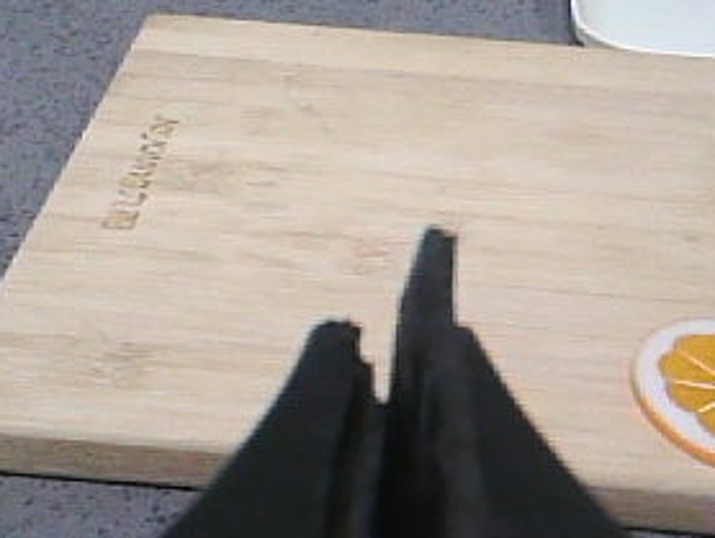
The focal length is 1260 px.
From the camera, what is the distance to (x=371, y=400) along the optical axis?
0.120 m

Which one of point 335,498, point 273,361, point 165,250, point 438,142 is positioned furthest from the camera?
point 438,142

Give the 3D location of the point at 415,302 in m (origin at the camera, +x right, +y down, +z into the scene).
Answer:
(0.006, 0.003, 0.128)

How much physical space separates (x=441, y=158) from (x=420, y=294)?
0.308 metres

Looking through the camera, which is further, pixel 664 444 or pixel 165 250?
pixel 165 250

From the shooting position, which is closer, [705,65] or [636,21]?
[705,65]

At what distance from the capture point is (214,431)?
32.5cm

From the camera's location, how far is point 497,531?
84mm

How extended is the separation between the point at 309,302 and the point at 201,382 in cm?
4.4

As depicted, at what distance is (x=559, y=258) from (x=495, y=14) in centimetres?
21.3

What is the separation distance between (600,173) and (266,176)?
114 mm

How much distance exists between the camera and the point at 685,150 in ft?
1.454

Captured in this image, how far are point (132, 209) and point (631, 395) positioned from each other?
6.49 inches

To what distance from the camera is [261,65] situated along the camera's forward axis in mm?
482

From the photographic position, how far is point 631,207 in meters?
0.412

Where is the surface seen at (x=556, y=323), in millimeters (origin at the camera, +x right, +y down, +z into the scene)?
(57, 15, 363)

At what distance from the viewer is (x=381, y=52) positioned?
0.494 metres

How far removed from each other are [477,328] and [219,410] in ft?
0.256

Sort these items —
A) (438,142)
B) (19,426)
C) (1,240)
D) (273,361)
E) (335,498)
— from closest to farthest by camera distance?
(335,498)
(19,426)
(273,361)
(1,240)
(438,142)

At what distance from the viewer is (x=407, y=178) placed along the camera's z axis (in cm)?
42.1

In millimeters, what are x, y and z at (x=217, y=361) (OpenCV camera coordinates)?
(-38, 24, 346)

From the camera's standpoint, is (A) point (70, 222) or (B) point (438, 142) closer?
(A) point (70, 222)

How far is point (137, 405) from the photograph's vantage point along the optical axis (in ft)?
1.086
